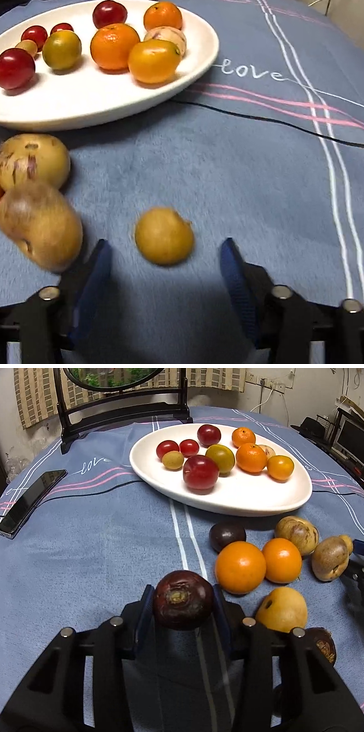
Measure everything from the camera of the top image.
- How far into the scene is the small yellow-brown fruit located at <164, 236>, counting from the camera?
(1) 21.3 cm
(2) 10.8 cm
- 2
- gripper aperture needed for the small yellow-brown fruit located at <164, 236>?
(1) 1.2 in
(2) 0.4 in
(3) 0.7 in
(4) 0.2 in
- 1
